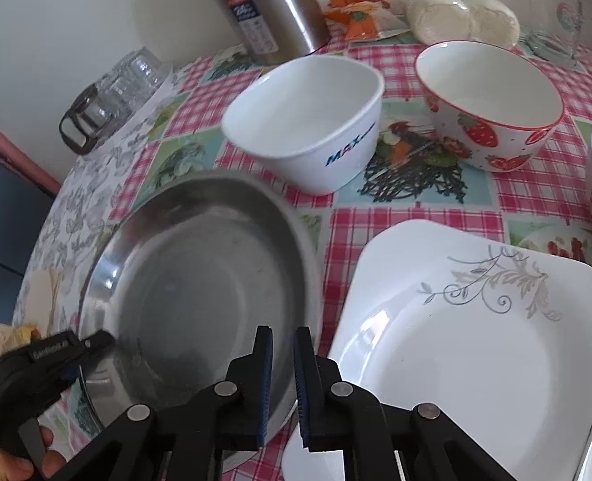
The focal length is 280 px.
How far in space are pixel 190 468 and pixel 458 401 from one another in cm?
13.7

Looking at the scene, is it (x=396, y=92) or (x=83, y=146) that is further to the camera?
(x=83, y=146)

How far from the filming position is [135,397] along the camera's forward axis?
0.589 ft

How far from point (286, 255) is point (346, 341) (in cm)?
6.8

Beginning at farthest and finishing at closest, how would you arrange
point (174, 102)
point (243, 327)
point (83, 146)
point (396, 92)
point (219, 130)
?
point (83, 146) → point (174, 102) → point (219, 130) → point (396, 92) → point (243, 327)

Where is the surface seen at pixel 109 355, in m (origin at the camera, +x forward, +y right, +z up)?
(0.197, -0.167, -0.101)

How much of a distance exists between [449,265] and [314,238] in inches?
3.65

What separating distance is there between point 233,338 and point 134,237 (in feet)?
0.470

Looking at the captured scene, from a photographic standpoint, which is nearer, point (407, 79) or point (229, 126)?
point (229, 126)

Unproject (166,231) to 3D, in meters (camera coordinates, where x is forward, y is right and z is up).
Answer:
(0.239, -0.118, 0.010)

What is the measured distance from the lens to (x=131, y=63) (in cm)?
39.8

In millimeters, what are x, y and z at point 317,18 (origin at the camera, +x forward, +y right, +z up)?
(297, 34, 304)

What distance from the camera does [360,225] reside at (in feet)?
0.616

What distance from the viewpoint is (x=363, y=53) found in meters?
0.282

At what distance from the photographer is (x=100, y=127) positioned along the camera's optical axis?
1.469 feet

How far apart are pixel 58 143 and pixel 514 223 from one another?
135.0cm

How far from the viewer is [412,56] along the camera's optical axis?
0.253 m

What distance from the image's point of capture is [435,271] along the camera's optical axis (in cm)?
14.0

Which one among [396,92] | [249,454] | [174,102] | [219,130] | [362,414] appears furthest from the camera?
[174,102]

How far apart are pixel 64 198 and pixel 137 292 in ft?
1.383

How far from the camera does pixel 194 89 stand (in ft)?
1.282

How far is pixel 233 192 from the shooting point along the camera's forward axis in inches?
8.19

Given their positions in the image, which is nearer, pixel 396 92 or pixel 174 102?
pixel 396 92
